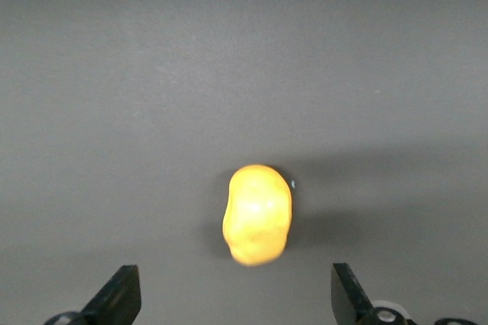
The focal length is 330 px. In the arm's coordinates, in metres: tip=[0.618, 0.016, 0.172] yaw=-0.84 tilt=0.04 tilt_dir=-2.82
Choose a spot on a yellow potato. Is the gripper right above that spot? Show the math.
Yellow potato: at (257, 219)
Where the gripper would land: (247, 216)
Gap right in the image ≈ 0.009 m
Gap up in the image ≈ -0.002 m
Image right, in the arm's axes = (cos(yaw), sin(yaw)) = (cos(-0.84), sin(-0.84)) = (0.667, -0.745)
Image up, in the arm's axes = (-sin(yaw), cos(yaw)) = (0.745, 0.667)
Move = gap right × image right + gap up × image up = 0.009 × (0.667, -0.745) + (-0.002) × (0.745, 0.667) = (0.005, -0.008) m
Target = tip + move = (0.618, 0.016) + (0.005, -0.008) = (0.623, 0.008) m
Length of the move = √(0.005² + (-0.008)²) = 0.009 m
Lined up (within 0.02 m)? 0.009 < 0.02, so yes
